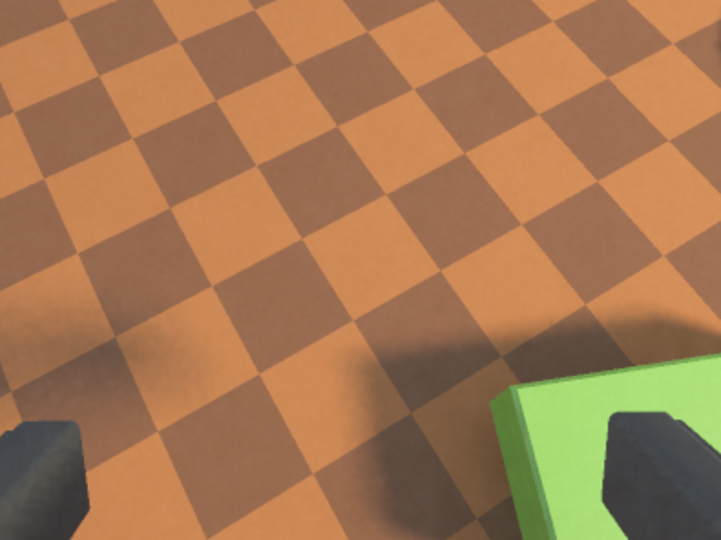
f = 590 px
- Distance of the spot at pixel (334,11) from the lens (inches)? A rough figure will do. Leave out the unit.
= 9
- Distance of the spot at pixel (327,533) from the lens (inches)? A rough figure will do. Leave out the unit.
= 6
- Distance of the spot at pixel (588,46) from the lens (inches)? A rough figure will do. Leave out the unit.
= 9
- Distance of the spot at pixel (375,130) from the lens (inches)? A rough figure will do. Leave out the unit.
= 8
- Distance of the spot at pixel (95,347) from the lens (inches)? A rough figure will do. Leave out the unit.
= 7
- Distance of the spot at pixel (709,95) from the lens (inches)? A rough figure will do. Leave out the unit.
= 8
